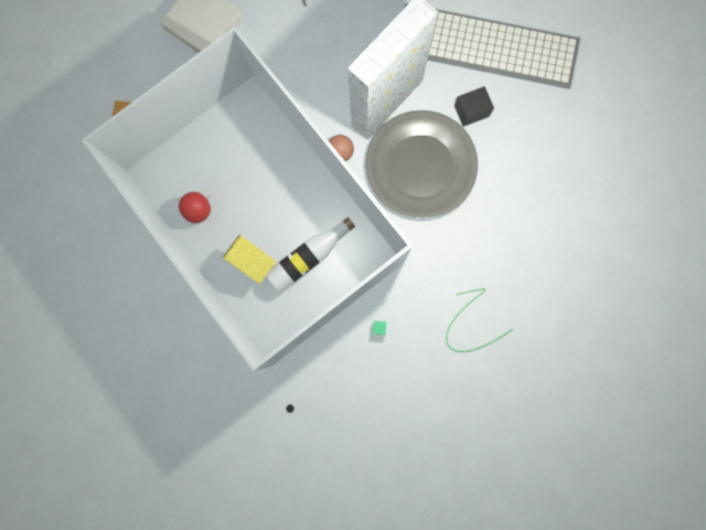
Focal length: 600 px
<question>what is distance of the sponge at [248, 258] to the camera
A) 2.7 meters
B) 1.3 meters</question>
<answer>B</answer>
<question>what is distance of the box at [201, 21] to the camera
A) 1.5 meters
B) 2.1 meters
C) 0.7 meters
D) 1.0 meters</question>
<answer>A</answer>
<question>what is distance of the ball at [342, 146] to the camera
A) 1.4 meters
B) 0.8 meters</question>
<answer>A</answer>
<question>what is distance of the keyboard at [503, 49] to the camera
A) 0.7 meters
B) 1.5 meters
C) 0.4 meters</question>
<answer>B</answer>
